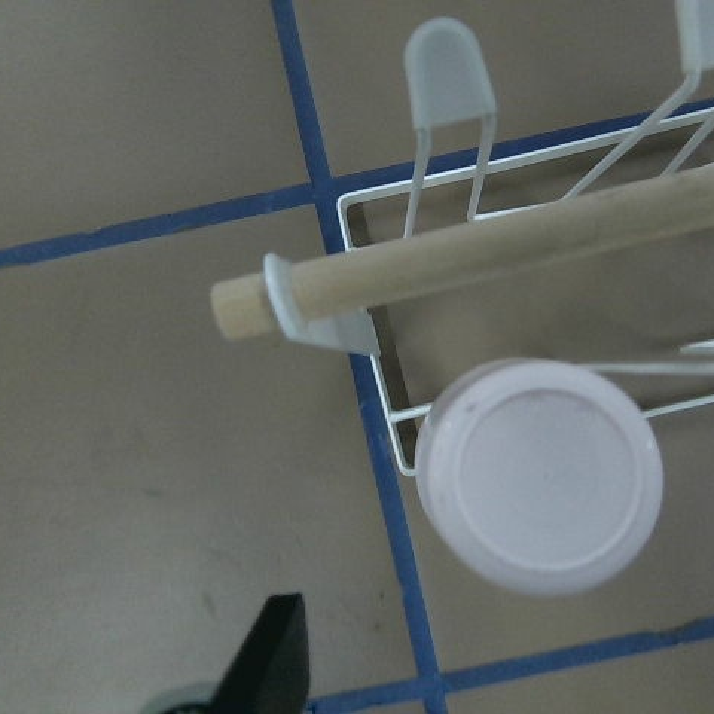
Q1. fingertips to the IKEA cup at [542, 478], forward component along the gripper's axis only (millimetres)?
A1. 10 mm forward.

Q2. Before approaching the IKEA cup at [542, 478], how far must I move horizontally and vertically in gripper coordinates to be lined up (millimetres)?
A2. 8 mm right, 27 mm up.

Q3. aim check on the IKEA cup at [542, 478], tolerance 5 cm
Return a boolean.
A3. true

